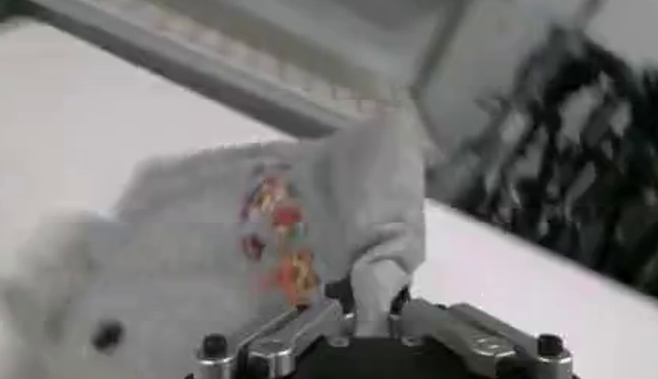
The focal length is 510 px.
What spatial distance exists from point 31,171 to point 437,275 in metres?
0.36

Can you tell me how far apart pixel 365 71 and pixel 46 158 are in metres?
0.99

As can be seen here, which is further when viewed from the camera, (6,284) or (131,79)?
(131,79)

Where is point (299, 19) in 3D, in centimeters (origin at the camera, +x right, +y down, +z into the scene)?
(-7.1, -41.9, 122.8)

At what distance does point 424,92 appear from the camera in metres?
1.29

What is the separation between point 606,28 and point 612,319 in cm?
123.6

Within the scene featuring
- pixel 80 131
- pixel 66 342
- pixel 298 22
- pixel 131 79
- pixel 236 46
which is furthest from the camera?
pixel 298 22

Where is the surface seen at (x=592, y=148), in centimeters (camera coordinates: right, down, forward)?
(63.2, -10.0, 119.6)

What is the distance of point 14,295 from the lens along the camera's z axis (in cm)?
26.7

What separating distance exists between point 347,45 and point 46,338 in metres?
1.12

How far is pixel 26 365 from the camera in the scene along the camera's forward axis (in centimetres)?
24.1

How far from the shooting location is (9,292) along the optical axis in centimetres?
26.7

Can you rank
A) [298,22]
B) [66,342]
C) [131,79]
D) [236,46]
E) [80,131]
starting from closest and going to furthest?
1. [66,342]
2. [80,131]
3. [131,79]
4. [236,46]
5. [298,22]

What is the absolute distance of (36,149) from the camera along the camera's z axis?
0.37 metres

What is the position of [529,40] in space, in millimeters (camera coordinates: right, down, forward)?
(517, -383, 1276)

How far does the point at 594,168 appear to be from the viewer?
4.107ft

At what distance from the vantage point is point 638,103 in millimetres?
1218

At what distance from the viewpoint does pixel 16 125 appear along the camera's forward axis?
0.38 meters

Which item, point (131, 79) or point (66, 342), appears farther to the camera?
point (131, 79)

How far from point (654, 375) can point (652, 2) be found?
1381 mm

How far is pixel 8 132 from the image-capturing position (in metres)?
0.37

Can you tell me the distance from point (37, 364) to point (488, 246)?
1.603 ft

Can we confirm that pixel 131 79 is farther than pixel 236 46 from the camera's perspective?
No
